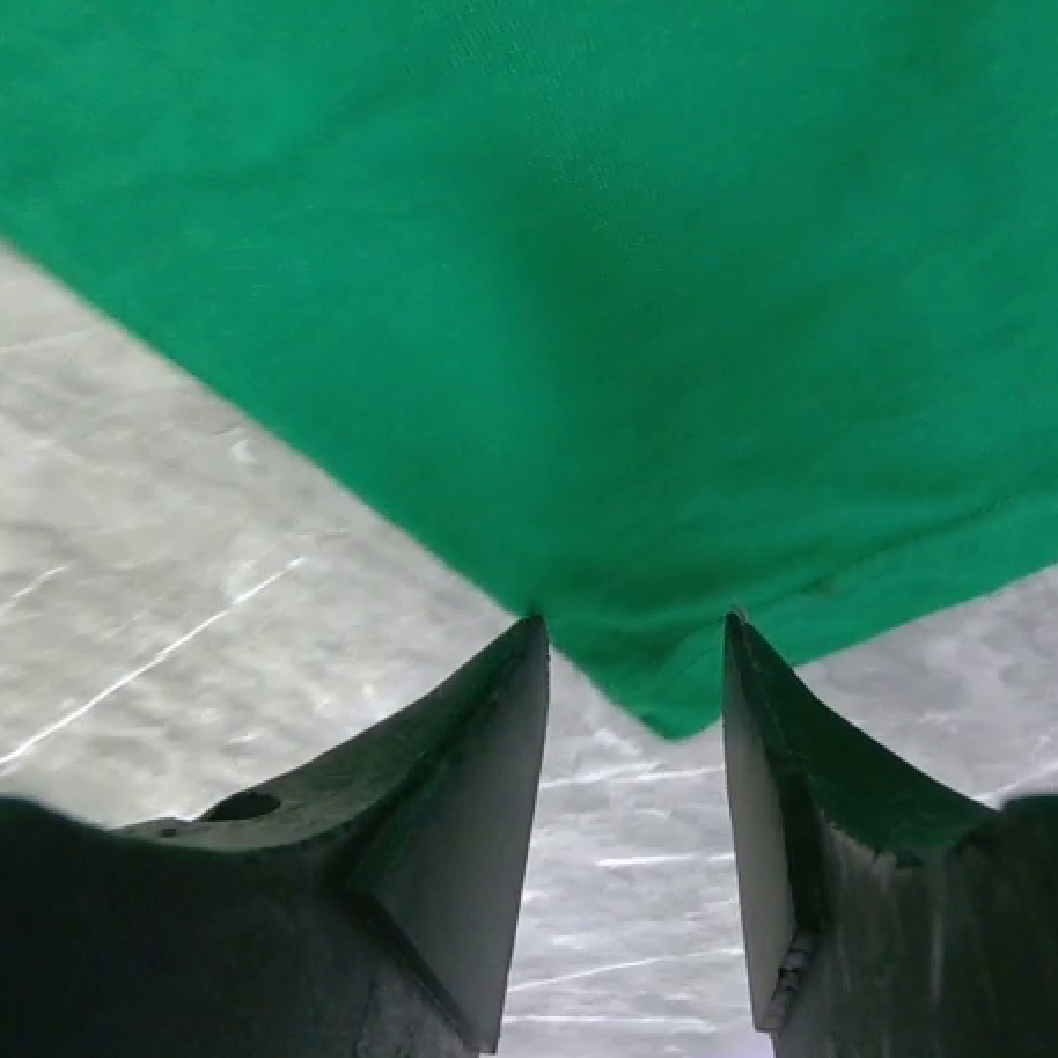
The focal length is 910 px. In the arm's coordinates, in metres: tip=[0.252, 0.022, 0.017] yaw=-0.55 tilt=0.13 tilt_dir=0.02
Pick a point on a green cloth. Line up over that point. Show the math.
Green cloth: at (813, 302)
Where the gripper would land: (627, 600)
Error right in the picture: about 0.026 m
Error up in the picture: about 0.057 m
Picture right, in the arm's axes = (cos(yaw), sin(yaw)) = (cos(-0.55), sin(-0.55)) = (0.853, -0.523)
Picture up, in the arm's axes = (-sin(yaw), cos(yaw)) = (0.523, 0.853)
Move = error right * picture right + error up * picture up = 0.026 * (0.853, -0.523) + 0.057 * (0.523, 0.853) = (0.052, 0.035) m
Goal = tip + move = (0.252, 0.022) + (0.052, 0.035) = (0.304, 0.057) m
Distance to move = sqrt(0.052^2 + 0.035^2) = 0.063 m
Lined up already (within 0.02 m)? 0.063 >= 0.02, so no
